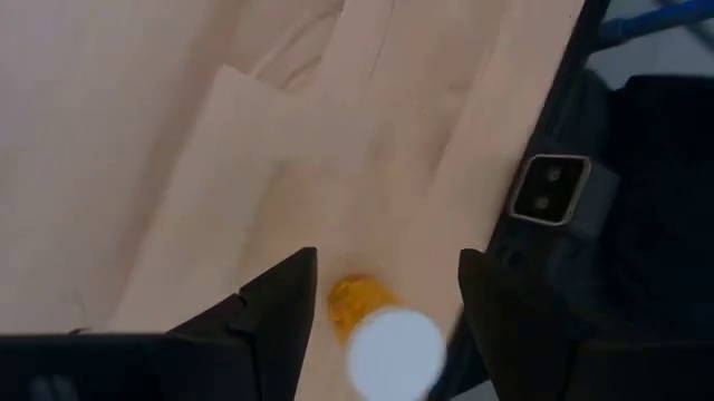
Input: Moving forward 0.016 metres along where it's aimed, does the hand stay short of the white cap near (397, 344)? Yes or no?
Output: yes
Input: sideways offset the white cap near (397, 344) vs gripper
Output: right by 0.007 metres
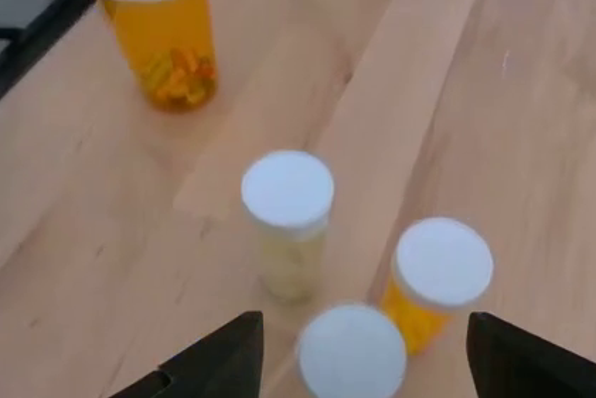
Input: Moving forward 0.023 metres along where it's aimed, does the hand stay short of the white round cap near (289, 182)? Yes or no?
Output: yes
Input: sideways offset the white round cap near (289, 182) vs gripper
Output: left by 0.022 metres
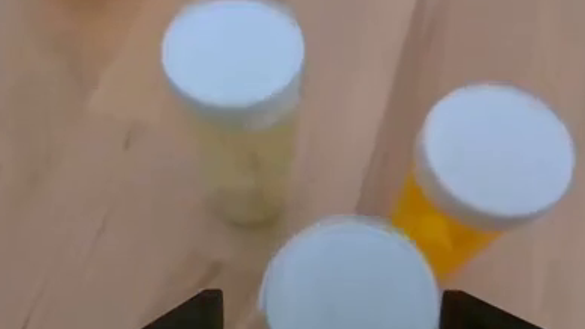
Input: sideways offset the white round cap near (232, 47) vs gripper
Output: left by 0.022 metres
